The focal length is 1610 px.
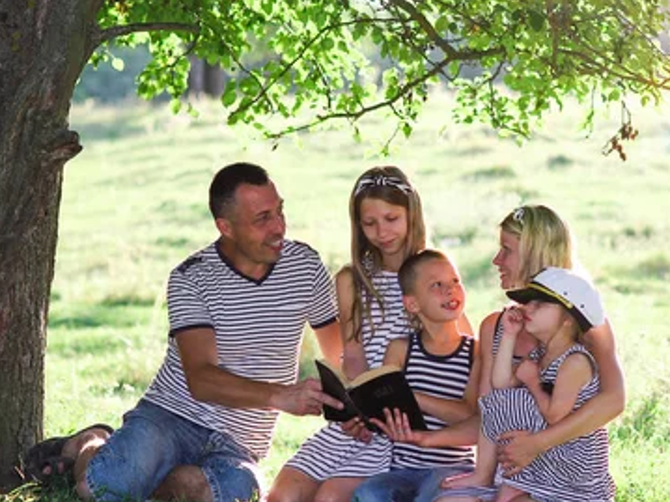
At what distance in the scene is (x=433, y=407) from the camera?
7.65 m

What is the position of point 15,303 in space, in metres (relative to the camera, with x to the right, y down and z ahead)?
(-1.55, 0.25, 7.90)

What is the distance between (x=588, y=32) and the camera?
814 centimetres

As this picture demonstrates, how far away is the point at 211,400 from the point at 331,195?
18363 millimetres

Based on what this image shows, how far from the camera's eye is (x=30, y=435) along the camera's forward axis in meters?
8.16

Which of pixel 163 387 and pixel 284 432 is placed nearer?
pixel 163 387

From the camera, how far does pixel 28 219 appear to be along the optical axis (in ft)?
24.9

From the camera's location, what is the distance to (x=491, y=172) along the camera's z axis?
28.8 metres

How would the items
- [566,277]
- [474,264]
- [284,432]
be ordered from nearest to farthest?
[566,277] < [284,432] < [474,264]

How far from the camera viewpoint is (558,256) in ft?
24.2

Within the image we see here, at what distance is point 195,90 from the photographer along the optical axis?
46.0 m

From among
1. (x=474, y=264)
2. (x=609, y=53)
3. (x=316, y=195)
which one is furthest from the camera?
(x=316, y=195)

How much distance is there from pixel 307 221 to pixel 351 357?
50.2ft

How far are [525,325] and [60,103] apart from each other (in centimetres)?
235

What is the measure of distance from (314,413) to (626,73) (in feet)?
8.40

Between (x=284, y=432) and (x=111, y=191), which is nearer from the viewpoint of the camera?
(x=284, y=432)

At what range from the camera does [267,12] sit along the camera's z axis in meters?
10.0

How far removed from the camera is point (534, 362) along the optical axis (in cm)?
735

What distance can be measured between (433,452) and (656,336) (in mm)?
7221

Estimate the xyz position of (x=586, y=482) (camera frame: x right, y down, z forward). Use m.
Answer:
(1.13, 1.04, 7.20)

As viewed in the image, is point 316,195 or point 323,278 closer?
point 323,278

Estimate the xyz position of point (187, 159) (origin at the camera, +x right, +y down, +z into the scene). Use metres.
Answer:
(-2.87, -1.79, 31.52)

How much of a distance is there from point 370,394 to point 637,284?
1181cm
